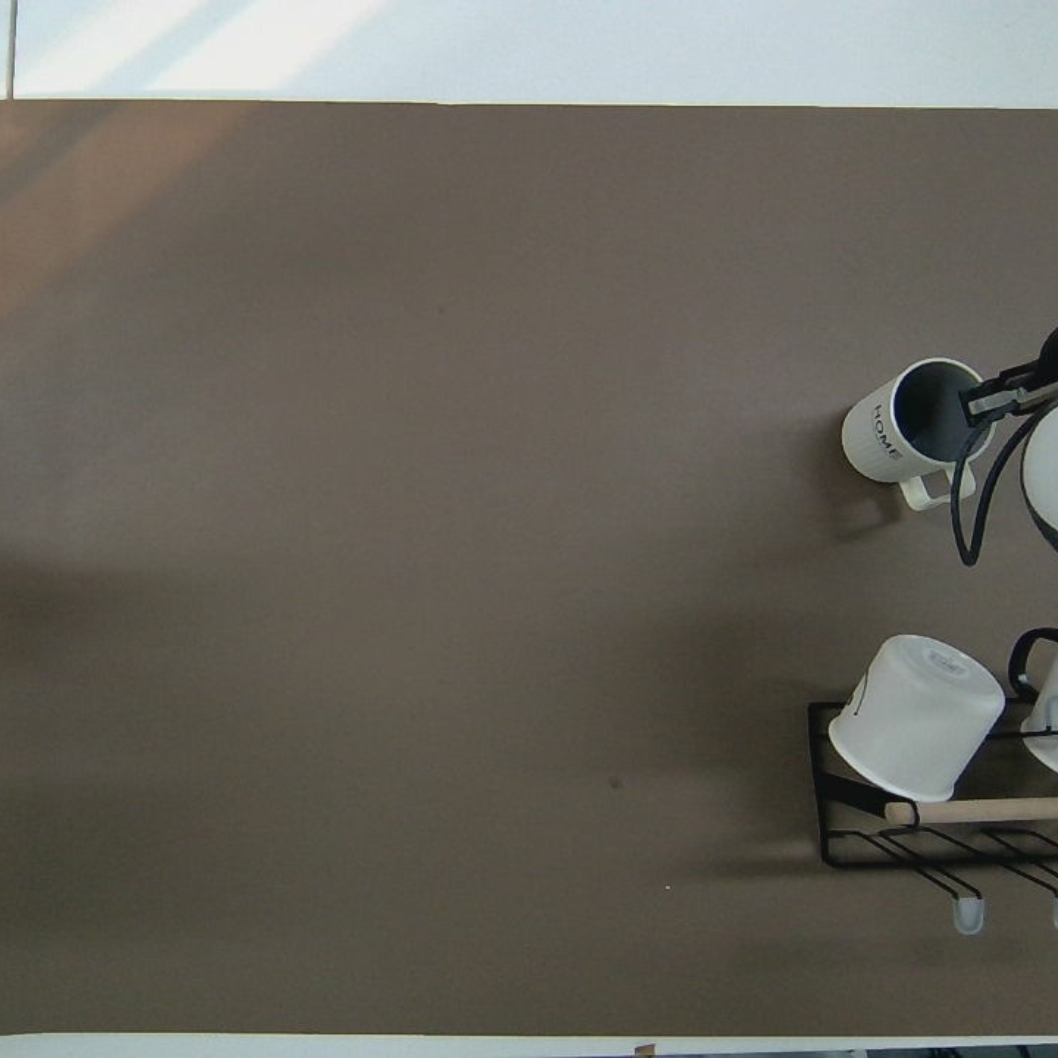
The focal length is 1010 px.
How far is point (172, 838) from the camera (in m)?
0.832
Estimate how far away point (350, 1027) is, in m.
0.814
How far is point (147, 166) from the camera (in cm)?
88.9
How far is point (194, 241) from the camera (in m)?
0.886
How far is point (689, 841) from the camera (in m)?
0.831
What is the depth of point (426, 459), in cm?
86.4
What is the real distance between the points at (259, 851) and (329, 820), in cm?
6.3
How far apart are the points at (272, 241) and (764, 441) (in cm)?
46.2
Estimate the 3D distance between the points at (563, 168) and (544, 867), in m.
0.601
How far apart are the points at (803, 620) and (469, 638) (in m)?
0.281
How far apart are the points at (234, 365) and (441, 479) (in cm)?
20.7
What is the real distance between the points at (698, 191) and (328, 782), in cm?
60.3
